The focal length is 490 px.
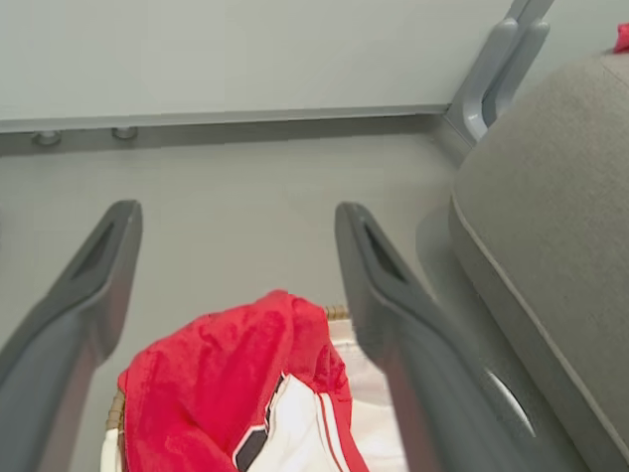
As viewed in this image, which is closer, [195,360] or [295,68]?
[195,360]

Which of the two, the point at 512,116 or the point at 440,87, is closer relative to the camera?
the point at 512,116

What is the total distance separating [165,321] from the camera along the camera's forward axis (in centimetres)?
53.5

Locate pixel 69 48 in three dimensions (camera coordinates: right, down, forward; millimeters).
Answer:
(-281, -218, 506)

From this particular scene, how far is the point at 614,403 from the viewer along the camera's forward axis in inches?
18.79

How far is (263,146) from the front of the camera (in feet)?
2.525

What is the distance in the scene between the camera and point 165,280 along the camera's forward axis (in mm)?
567

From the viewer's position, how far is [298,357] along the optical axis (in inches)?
16.04

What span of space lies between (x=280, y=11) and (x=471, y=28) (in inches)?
12.33

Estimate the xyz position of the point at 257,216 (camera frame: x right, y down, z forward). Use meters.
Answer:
(-0.077, -0.028, 0.672)

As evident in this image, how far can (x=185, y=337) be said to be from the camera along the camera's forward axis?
362mm

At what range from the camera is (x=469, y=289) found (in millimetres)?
694

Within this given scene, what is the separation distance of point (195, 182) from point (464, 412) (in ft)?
2.122

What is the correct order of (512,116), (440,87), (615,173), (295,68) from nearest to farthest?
1. (615,173)
2. (512,116)
3. (295,68)
4. (440,87)

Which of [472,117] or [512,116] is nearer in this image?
[512,116]

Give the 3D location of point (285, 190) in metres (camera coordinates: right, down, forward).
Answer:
(-0.041, -0.069, 0.722)

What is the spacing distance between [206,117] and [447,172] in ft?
1.387

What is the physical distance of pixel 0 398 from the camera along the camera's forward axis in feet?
0.193

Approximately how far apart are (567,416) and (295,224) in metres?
0.368

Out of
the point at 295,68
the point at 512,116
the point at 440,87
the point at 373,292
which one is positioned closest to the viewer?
the point at 373,292

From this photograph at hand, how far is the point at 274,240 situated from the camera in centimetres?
65.3

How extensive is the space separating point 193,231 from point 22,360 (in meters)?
0.572
